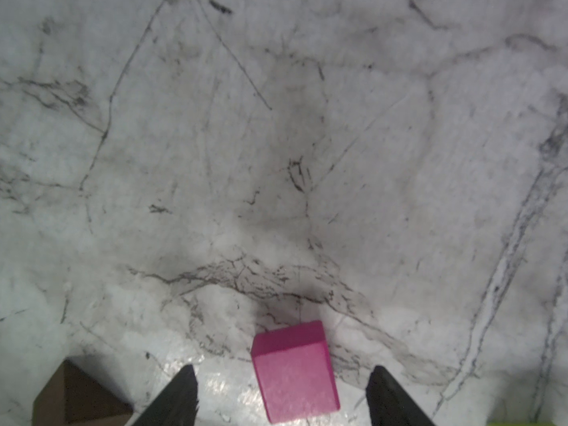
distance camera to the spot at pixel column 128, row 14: 10.1 centimeters
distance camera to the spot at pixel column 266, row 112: 10.5 centimeters
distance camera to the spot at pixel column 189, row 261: 11.2 centimeters
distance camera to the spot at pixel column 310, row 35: 10.2 centimeters
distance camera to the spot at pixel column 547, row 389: 11.7 centimeters
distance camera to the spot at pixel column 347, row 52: 10.2 centimeters
